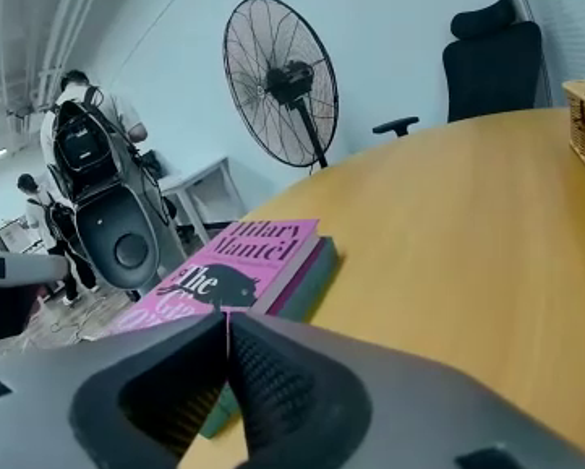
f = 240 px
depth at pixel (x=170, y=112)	186 cm.
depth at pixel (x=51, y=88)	204 cm.
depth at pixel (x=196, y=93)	165 cm.
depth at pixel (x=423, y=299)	23 cm.
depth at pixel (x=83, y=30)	156 cm.
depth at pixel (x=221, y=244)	34 cm.
